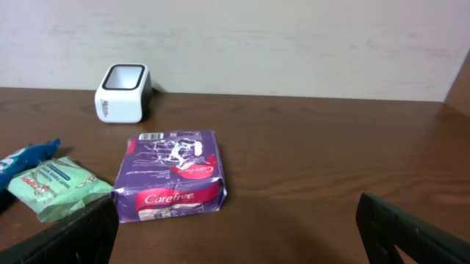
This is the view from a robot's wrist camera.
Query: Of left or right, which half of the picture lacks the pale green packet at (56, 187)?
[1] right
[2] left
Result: [1]
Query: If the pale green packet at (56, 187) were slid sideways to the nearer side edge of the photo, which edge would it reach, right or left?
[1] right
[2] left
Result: [2]
